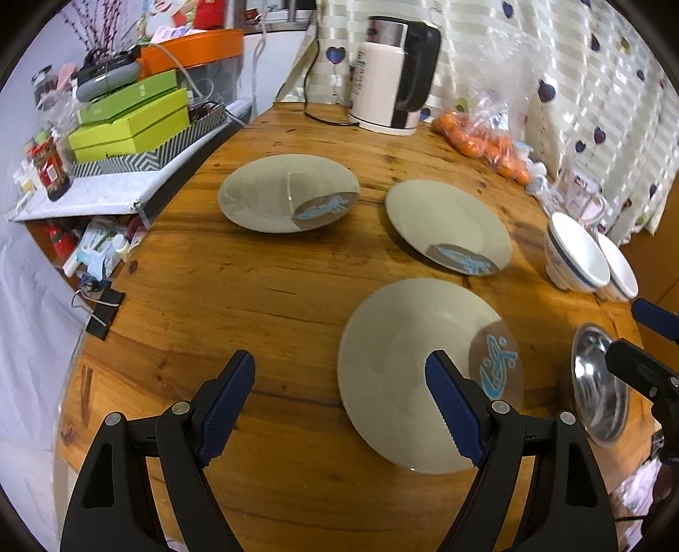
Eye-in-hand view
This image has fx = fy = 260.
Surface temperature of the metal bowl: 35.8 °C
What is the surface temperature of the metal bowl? 35.8 °C
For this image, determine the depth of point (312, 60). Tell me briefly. Looks like 42.0cm.
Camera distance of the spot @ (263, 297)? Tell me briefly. I'd say 20.0cm.
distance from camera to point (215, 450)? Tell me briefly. It's roughly 6.3cm from the lens.
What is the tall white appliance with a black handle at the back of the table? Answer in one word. Kettle
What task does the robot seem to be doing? Handling or tidying dishes
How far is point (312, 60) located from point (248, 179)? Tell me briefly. About 41.1cm.
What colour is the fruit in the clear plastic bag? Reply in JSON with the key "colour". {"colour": "orange"}
